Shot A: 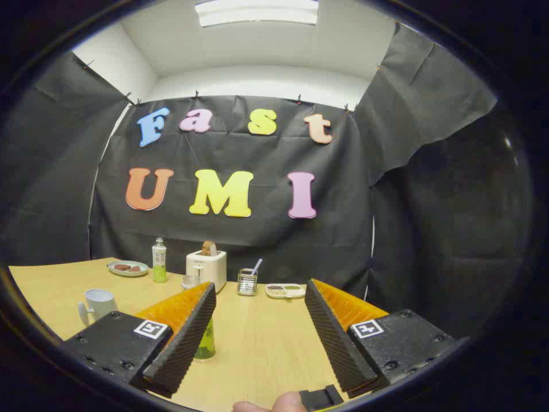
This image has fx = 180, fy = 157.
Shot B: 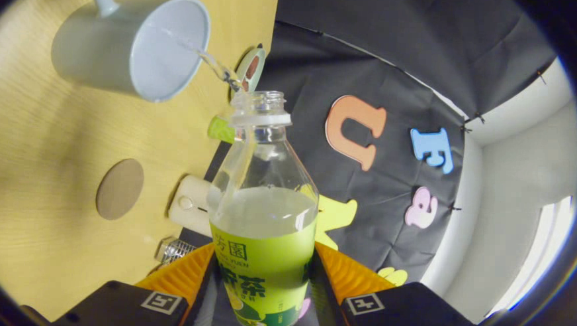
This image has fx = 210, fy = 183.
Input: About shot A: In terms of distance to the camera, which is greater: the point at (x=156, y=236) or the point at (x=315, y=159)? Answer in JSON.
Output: {"value": "point at (x=315, y=159)"}
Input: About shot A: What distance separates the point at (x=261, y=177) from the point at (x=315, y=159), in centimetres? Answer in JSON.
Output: {"value_cm": 34.1}
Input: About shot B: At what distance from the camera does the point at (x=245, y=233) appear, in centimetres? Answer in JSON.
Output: {"value_cm": 9.7}
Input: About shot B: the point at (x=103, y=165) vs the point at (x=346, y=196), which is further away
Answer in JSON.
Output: {"value": "point at (x=346, y=196)"}
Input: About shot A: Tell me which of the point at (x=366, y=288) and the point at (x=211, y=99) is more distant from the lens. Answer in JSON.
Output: {"value": "point at (x=211, y=99)"}
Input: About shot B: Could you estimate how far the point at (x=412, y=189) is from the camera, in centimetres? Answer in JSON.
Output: {"value_cm": 95.8}
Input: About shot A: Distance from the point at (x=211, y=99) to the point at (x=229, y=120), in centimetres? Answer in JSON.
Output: {"value_cm": 31.9}
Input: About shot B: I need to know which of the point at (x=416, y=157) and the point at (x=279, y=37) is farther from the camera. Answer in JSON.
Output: {"value": "point at (x=416, y=157)"}
